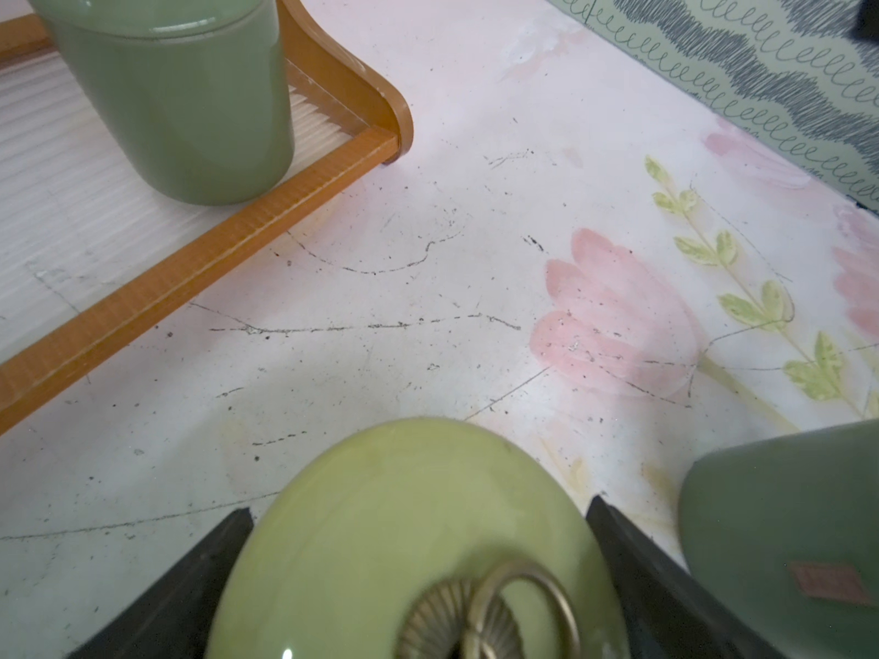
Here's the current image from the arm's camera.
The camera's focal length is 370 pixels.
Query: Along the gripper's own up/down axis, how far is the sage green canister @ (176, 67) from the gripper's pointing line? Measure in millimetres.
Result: To bring the jaws onto the sage green canister @ (176, 67) vertically in the wrist view, the gripper should travel 102mm up.
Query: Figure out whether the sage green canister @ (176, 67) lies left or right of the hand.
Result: Relative to the gripper, the sage green canister @ (176, 67) is on the left.
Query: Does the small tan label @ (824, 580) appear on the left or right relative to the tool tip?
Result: To grasp the small tan label @ (824, 580), the jaws have to slide right.
